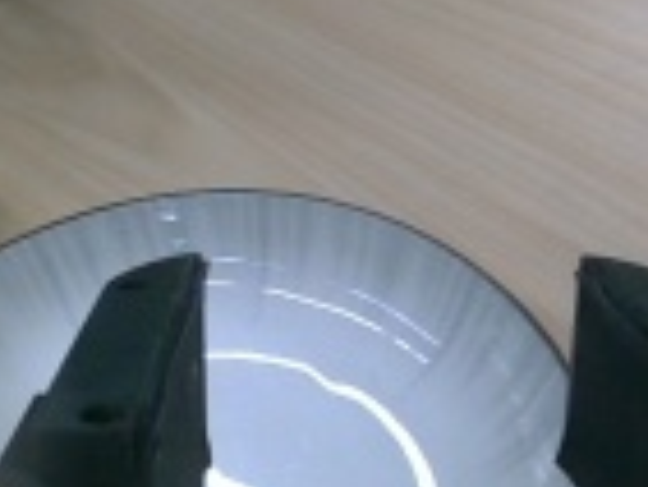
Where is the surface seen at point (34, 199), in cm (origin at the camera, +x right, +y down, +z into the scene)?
(-9.5, -1.4, 32.5)

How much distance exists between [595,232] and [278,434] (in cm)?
11.0

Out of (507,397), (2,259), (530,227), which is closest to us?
(507,397)

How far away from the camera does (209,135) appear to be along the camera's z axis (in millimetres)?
334

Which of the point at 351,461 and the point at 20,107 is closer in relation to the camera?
the point at 351,461

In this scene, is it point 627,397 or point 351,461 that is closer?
point 627,397

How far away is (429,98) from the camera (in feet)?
1.089

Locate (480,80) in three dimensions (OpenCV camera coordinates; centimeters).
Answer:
(5.2, -5.4, 33.4)

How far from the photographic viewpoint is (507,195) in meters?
0.295

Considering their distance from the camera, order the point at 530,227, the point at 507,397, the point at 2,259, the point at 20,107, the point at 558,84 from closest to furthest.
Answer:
the point at 507,397 < the point at 2,259 < the point at 530,227 < the point at 558,84 < the point at 20,107

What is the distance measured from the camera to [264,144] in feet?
1.075

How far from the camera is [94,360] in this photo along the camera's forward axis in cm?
8.5

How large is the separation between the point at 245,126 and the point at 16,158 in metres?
0.080

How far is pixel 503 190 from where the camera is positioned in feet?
0.976

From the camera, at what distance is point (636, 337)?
8.6 cm

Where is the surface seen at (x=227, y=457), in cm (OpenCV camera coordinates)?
(-2.2, 5.0, 23.0)

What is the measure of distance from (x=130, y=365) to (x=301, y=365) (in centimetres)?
16.0

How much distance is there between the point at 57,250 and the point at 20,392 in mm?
37

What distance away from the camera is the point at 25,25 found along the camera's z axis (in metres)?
0.400

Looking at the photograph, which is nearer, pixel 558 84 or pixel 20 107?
pixel 558 84

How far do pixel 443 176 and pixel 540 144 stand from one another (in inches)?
1.25

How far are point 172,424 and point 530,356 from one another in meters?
0.135

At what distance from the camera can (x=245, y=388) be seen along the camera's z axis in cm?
24.1
